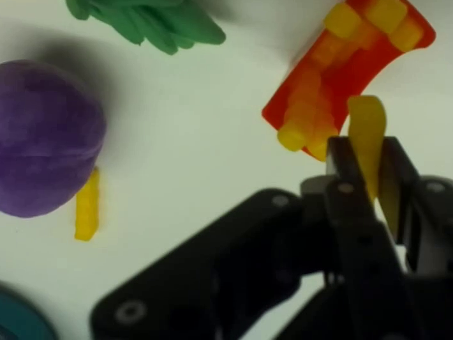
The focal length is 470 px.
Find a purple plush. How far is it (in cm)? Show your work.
Position in the image: (34, 135)
Endpoints: (2, 211), (53, 69)
Size in pixels = √((53 − 2)² + (211 − 69)²) = 151 px
Actual size ≈ 7.8 cm
Depth = focal length × actual size / size in pixels = 470 × 7.8 / 151 = 24.3 cm
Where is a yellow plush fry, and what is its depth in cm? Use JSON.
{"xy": [368, 119], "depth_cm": 16.2}
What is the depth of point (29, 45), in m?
0.265
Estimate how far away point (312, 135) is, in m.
0.191
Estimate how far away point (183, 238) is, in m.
0.312
